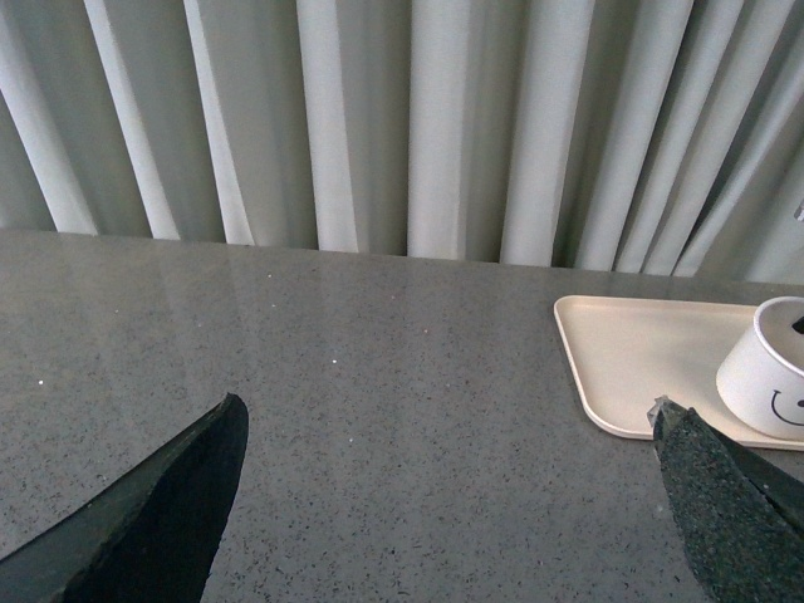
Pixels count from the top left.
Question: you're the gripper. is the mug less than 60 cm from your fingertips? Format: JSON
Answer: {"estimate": true}

